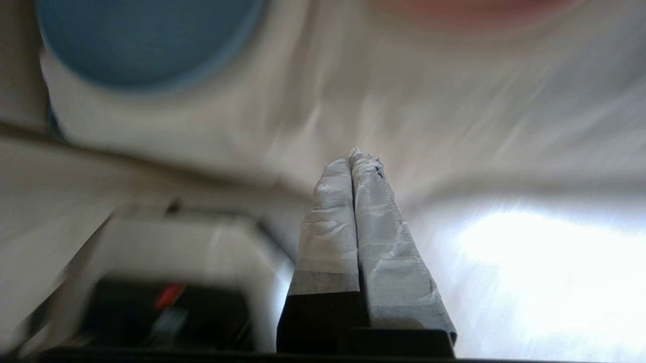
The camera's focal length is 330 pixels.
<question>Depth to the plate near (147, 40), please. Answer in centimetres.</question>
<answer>28.1 centimetres</answer>
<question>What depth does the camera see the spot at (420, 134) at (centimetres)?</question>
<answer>27.5 centimetres</answer>
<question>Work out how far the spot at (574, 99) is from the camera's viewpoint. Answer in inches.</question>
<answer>9.2 inches</answer>
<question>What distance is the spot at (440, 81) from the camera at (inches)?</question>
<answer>9.3 inches</answer>
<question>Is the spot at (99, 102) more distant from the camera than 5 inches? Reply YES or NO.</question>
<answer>YES</answer>
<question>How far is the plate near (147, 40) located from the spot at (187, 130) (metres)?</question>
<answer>0.086 metres</answer>
